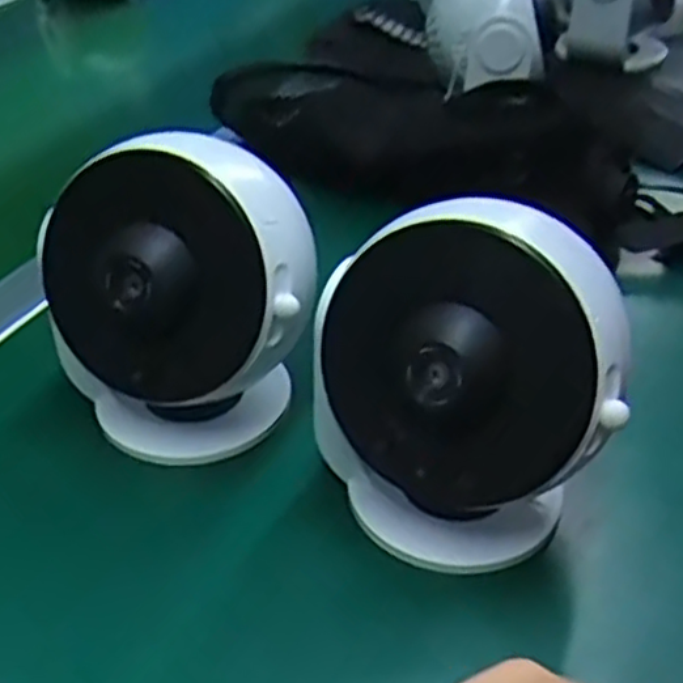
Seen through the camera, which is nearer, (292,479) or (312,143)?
(292,479)

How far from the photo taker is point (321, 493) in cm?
35.5

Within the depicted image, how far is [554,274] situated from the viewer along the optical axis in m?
0.27

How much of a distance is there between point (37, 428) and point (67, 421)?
1.3cm

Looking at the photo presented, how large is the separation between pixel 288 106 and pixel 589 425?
1.280 feet

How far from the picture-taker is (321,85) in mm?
592

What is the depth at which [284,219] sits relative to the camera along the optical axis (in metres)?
0.33

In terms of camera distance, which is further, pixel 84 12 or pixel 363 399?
pixel 84 12

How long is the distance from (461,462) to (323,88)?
0.37m

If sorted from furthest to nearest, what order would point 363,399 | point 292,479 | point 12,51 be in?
point 12,51 > point 292,479 > point 363,399

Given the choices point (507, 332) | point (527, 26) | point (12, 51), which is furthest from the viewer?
point (12, 51)

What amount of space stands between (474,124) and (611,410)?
318 mm

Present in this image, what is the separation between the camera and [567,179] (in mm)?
492

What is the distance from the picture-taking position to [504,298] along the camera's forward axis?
277 mm

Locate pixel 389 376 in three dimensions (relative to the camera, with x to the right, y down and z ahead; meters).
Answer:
(0.016, 0.012, 0.299)

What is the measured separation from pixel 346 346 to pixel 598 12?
0.41m

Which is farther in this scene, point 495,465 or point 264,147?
point 264,147

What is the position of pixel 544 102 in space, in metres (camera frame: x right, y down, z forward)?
(0.123, -0.144, 0.524)

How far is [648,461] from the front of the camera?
1.233 ft

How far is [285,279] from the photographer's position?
1.077 feet

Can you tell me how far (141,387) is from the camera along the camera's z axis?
35.1cm

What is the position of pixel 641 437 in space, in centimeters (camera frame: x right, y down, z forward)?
(13.1, 4.2, 37.7)

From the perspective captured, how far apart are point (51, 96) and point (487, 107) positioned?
673 millimetres
